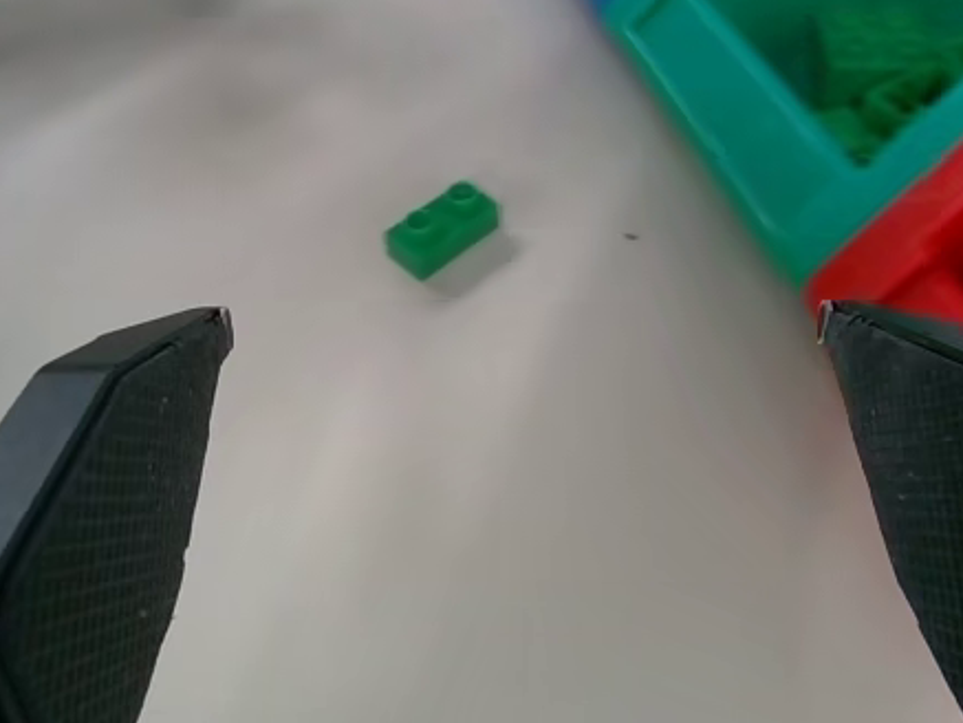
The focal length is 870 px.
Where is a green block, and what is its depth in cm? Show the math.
Position in the image: (459, 219)
Endpoints: (396, 261), (488, 196)
Apparent size = √((488 − 396)² + (261 − 196)²) = 113 px
Physical size ≈ 3.2 cm
Distance from the camera = focal length × physical size ÷ apparent size = 870 × 3.2 ÷ 113 = 24.6 cm
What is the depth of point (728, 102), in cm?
22.3
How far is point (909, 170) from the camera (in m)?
0.172
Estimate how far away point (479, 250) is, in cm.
25.8
